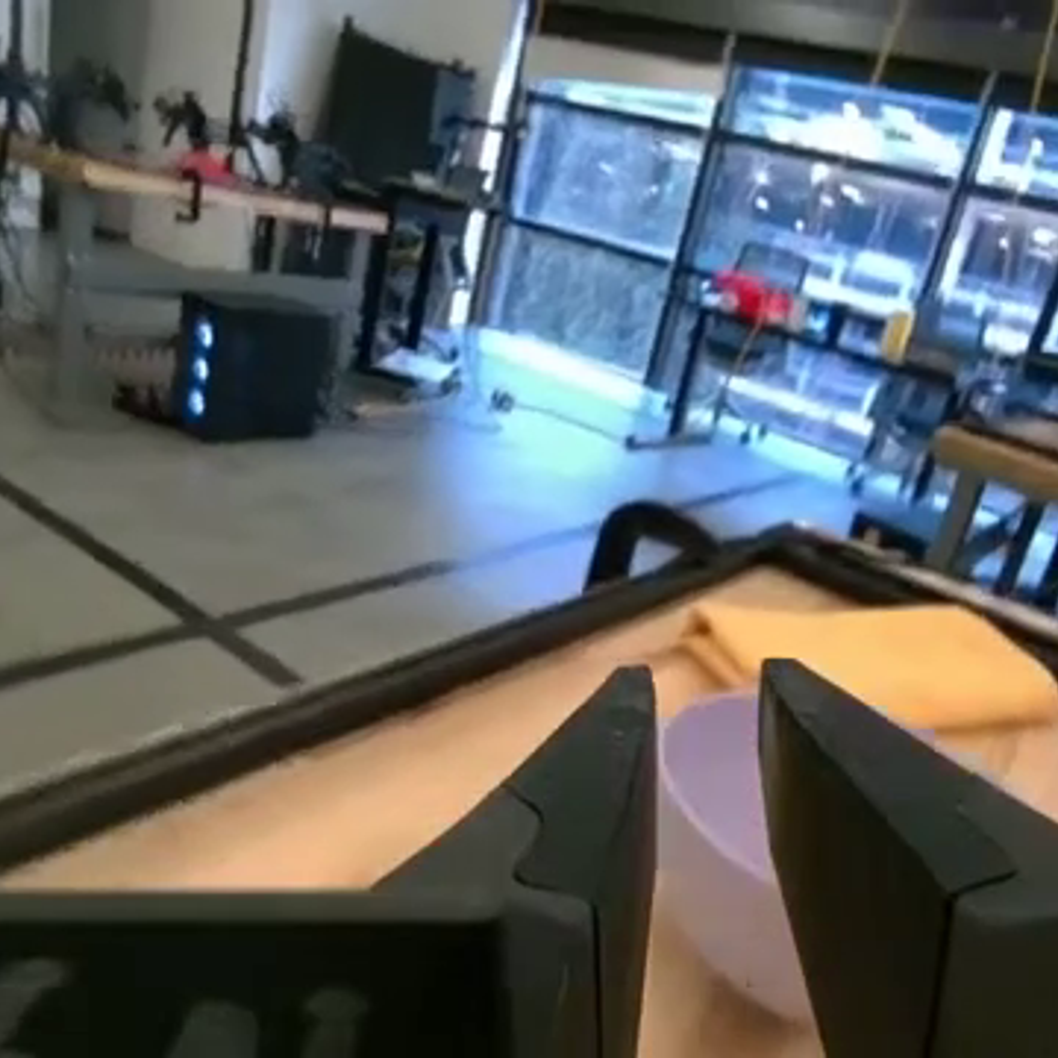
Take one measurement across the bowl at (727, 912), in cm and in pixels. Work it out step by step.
Physical size ≈ 10.4 cm
Edge pixels: (693, 703), (744, 995)
Size in the image = sqrt((744 - 693)^2 + (995 - 703)^2) = 296 px
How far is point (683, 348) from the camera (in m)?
5.00
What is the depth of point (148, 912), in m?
0.04
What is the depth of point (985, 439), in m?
2.02
